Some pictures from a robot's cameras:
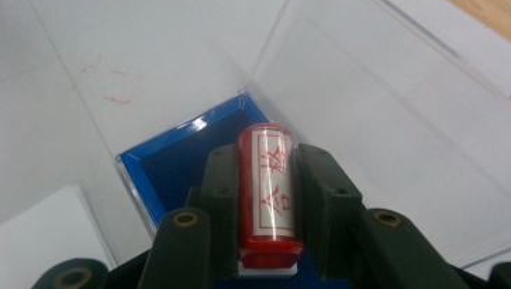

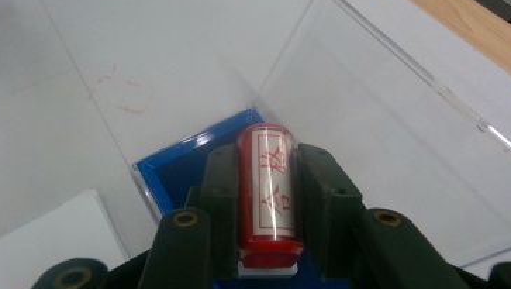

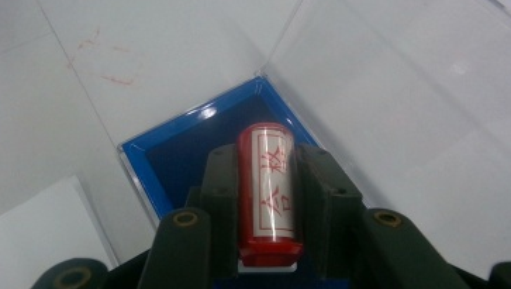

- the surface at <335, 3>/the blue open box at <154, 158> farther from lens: the surface at <335, 3>
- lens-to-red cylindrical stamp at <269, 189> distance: 9.0 cm
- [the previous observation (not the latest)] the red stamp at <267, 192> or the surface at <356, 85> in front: the red stamp at <267, 192>
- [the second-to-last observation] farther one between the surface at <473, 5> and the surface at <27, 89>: the surface at <473, 5>
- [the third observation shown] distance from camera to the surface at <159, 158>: 14.4 cm
